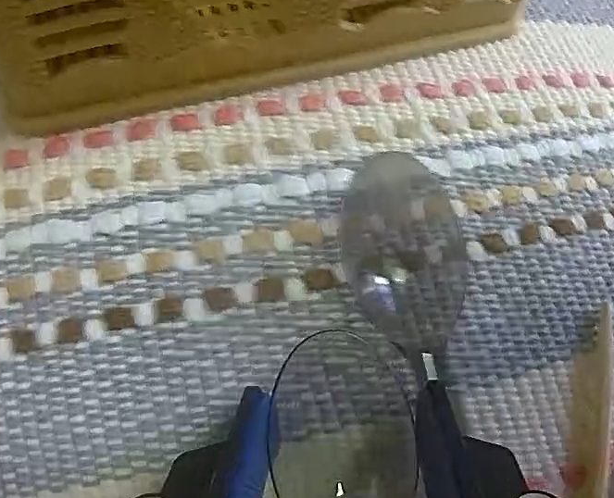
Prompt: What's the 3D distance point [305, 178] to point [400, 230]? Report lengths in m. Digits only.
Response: 0.030

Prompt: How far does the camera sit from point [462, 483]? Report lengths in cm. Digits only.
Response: 8.1

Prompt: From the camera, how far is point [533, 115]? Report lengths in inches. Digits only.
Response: 7.1

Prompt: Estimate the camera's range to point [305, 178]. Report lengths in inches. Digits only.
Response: 6.3

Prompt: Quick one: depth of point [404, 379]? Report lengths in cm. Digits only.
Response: 13.7

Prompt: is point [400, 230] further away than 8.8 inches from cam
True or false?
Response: false

